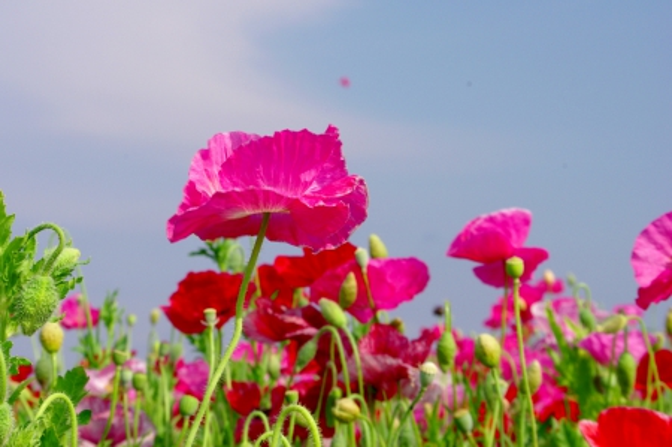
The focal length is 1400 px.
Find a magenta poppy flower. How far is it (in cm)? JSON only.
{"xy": [272, 189], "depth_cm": 51.7}
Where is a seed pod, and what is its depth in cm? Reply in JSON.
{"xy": [36, 304], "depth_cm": 50.2}
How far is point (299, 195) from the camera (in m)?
0.531
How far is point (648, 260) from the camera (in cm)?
68.3
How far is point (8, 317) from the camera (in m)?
0.515
